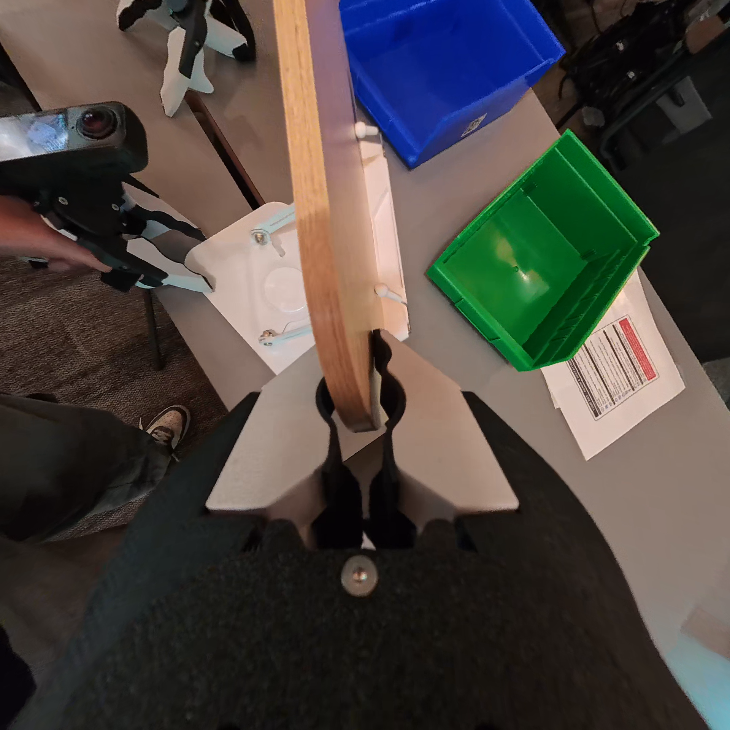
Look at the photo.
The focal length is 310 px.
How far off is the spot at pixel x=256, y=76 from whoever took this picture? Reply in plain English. It's 449mm away.
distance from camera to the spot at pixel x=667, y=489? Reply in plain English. I'd say 525mm.
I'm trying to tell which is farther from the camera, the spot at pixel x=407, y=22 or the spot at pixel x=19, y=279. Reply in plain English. The farther one is the spot at pixel x=19, y=279.
